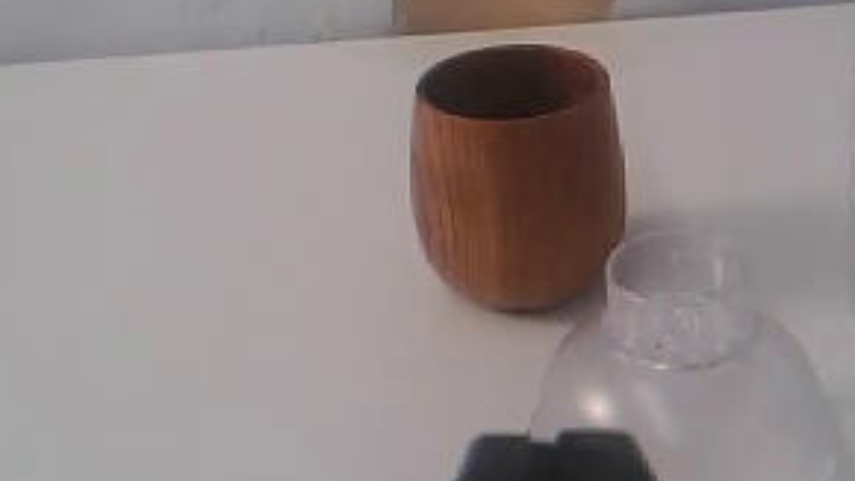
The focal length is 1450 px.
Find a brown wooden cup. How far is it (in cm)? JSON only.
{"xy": [520, 208], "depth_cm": 47.4}
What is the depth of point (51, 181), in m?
0.591
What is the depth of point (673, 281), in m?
0.382
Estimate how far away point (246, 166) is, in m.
0.597
